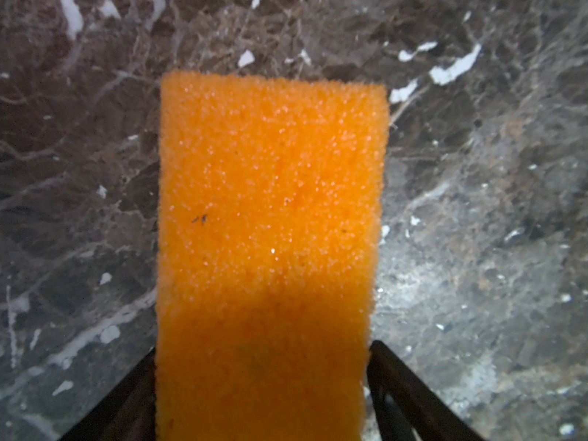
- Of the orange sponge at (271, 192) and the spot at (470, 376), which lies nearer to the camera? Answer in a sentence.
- Measured from the camera, the closer of the orange sponge at (271, 192) and the spot at (470, 376) is the orange sponge at (271, 192).
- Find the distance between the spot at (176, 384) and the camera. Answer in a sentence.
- From the viewpoint of this photo, the spot at (176, 384) is 7.2 centimetres away.
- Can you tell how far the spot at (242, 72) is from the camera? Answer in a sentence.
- The distance between the lens and the spot at (242, 72) is 9.0 centimetres.
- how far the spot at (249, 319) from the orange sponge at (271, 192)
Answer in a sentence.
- The straight-line distance between the spot at (249, 319) and the orange sponge at (271, 192) is 3.7 centimetres.
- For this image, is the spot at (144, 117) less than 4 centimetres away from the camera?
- no
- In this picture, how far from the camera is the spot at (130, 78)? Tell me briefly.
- The camera depth at the spot at (130, 78) is 8.4 centimetres.
